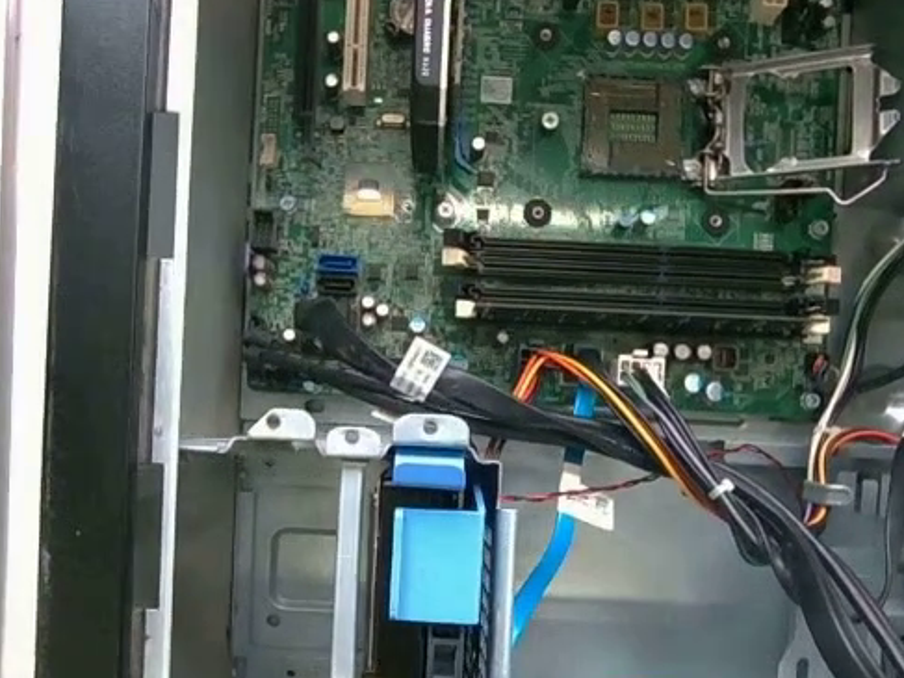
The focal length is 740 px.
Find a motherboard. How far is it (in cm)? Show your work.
Position in the image: (481, 155)
Edges: (253, 180), (834, 206)
Span in pixels = √((834 - 253)² + (206 - 180)²) = 582 px
Actual span ≈ 24.2 cm
Distance from the camera = focal length × actual span / span in pixels = 740 × 24.2 / 582 = 30.8 cm
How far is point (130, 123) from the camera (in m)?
0.153
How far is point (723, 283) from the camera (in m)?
0.300
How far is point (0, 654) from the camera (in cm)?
33.3
